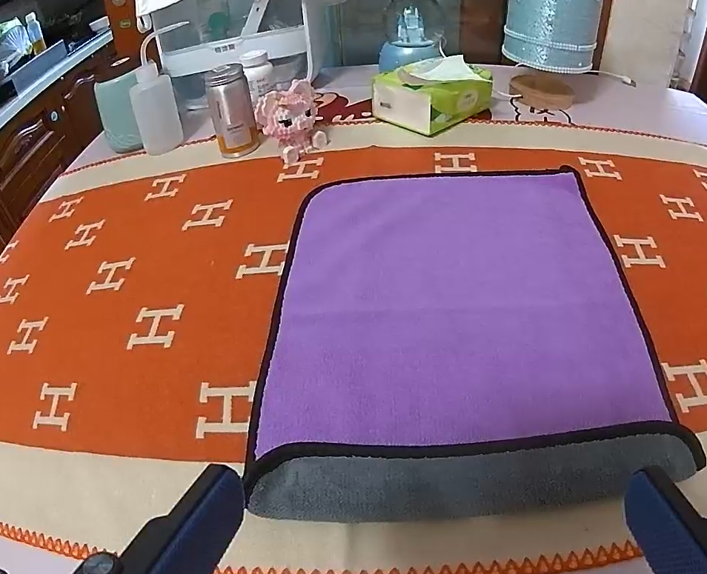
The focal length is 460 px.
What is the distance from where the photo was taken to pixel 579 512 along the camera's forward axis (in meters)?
0.224

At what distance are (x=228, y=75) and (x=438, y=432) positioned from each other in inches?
17.63

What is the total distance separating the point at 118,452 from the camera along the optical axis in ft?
0.951

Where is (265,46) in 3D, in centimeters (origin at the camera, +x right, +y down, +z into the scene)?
(-14.1, -35.7, 60.3)

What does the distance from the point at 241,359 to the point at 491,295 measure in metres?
0.199

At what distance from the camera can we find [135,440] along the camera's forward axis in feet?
0.971

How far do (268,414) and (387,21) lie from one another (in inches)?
23.18

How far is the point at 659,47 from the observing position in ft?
2.110

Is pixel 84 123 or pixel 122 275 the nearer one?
pixel 122 275

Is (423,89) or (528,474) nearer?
(528,474)

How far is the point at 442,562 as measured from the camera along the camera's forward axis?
0.219 meters

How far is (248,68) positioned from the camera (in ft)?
1.854

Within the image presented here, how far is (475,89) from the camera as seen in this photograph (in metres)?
0.532

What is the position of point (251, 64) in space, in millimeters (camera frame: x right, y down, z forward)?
(-147, -303, 560)

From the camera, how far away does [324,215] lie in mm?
434

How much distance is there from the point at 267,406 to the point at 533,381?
18.3 centimetres

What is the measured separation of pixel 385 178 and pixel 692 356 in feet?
1.112

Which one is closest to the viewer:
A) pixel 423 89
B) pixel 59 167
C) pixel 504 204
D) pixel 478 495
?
pixel 478 495

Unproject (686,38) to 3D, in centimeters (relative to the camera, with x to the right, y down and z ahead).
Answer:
(216.3, -184.0, 218.7)

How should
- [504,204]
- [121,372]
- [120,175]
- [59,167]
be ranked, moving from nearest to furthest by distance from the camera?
[121,372]
[504,204]
[120,175]
[59,167]

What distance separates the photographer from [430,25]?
602 millimetres

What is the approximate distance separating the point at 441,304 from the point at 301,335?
10.8 cm

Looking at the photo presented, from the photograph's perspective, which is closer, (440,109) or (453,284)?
(453,284)
